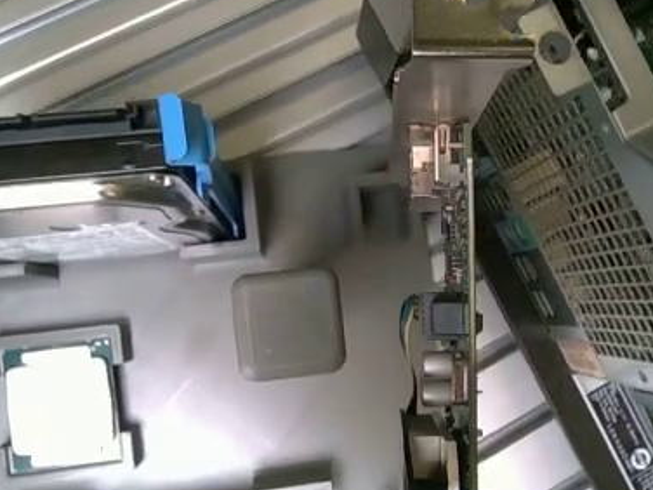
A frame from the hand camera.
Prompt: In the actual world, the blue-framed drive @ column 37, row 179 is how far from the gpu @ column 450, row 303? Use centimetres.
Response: 10.6 cm.

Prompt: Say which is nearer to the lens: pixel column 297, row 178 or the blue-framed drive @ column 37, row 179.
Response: The blue-framed drive @ column 37, row 179.

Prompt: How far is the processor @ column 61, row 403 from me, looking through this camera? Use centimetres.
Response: 30.1 cm.

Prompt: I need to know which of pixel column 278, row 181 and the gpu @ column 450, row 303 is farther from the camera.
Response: Pixel column 278, row 181.

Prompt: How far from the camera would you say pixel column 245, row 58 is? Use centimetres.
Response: 34.0 cm.

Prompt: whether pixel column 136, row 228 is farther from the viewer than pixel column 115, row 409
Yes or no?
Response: No.

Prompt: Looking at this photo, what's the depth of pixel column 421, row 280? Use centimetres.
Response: 32.8 cm.

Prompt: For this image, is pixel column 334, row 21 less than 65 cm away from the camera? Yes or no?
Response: Yes.

